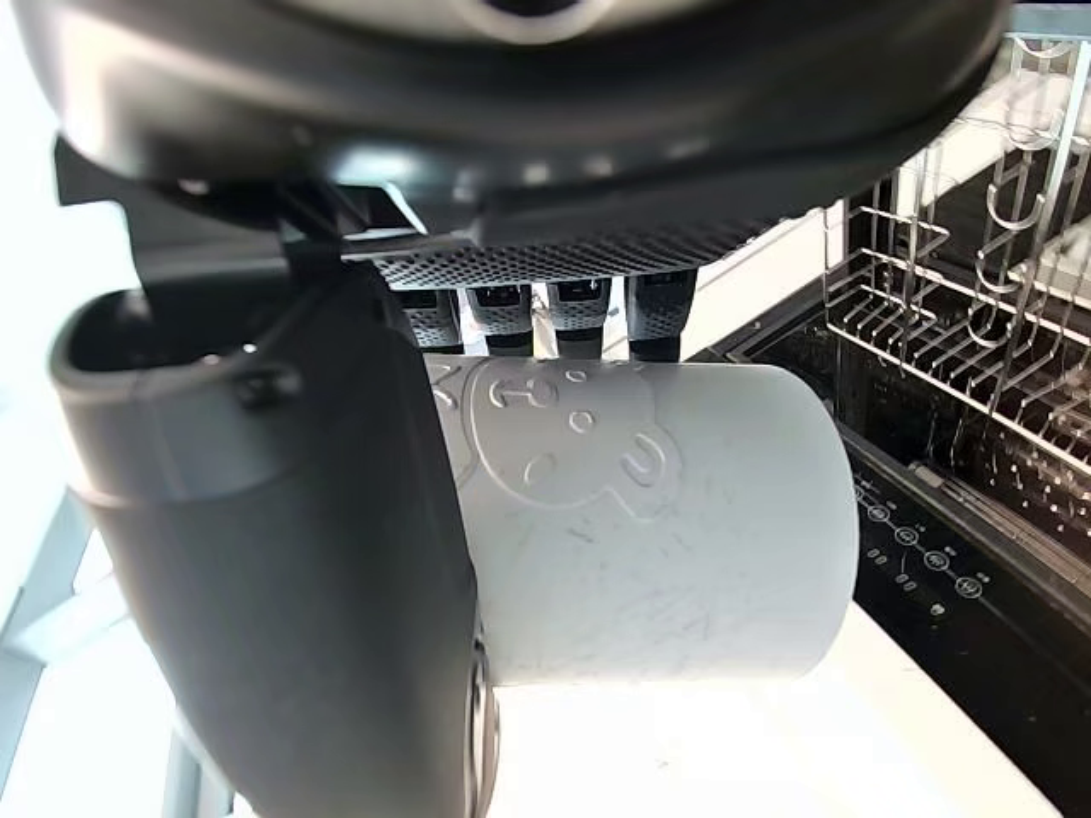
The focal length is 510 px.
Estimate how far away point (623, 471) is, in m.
0.087
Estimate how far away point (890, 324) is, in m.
0.529
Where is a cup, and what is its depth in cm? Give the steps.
Pixel: (682, 512)
Edges: (639, 363), (650, 680)
Apparent size = √((650 − 639)² + (680 − 363)²) = 317 px
Actual size ≈ 5.7 cm
Depth = focal length × actual size ÷ apparent size = 510 × 5.7 ÷ 317 = 9.2 cm
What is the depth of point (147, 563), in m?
0.045
